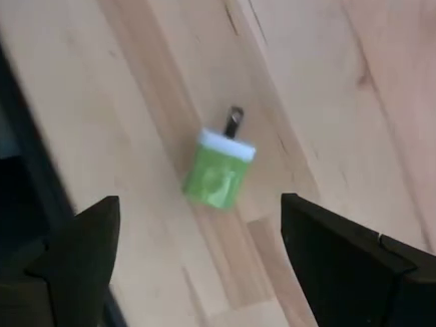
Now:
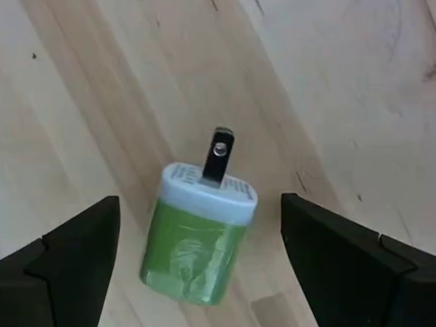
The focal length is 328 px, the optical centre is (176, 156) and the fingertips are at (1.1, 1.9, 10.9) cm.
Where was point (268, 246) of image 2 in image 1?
[260, 189]
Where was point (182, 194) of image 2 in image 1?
[214, 140]
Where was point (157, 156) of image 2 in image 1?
[191, 124]
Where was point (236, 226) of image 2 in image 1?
[243, 162]
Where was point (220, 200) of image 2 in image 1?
[235, 145]
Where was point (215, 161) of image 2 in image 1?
[232, 126]
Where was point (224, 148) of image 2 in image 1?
[238, 117]
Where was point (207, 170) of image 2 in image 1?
[227, 130]
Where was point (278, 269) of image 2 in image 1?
[266, 202]
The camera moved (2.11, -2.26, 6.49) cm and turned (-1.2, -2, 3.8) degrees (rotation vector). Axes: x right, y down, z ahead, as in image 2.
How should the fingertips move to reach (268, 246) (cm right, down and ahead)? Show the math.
Match in image 1: (260, 189)
Lens distortion: small
With the camera's turn undone = (260, 189) rotated by (1.2, 2, -3.8) degrees = (274, 176)
Shift in y = 176 − 246 = -70 px
Pixels from centre = 176 − 156 = 20 px
Depth = (focal length × move down − pixels from centre × move ahead) / shift = (328 × (-2.26) − 20 × 6.49) / (-70) = (-741.28 − 129.8) / (-70) = -871.08 / (-70) = 12.4 cm
Right of the camera = (x − centre x) × depth / focal length = (268 − 176) × 12.4 / 328 = 3.5 cm
Down from the camera = (y − centre y) × depth / focal length = (246 − 156) × 12.4 / 328 = 3.4 cm
Offset = (right, down, depth) − fingertips = (3.5, 3.4, 12.4) − (1.1, 1.9, 10.9) = (2.4, 1.5, 1.5) cm
Would the fingertips close on that exact spot? no
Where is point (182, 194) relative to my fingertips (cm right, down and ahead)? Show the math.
Match in image 1: (214, 140)
Lens distortion: small
With the camera's turn undone = (214, 140) rotated by (1.2, 2, -3.8) degrees = (224, 130)
Shift in y = 130 − 194 = -64 px
Pixels from centre = 130 − 156 = -26 px
Depth = (focal length × move down − pixels from centre × move ahead) / shift = (328 × (-2.26) − (-26) × 6.49) / (-64) = (-741.28 − (-168.74)) / (-64) = -572.54 / (-64) = 8.9 cm
Right of the camera = (x − centre x) × depth / focal length = (182 − 176) × 8.9 / 328 = 0.2 cm
Down from the camera = (y − centre y) × depth / focal length = (194 − 156) × 8.9 / 328 = 1.0 cm
Offset = (right, down, depth) − fingertips = (0.2, 1.0, 8.9) − (1.1, 1.9, 10.9) = (-0.9, -0.9, -2.0) cm
Would the fingertips close on that exact spot? maybe
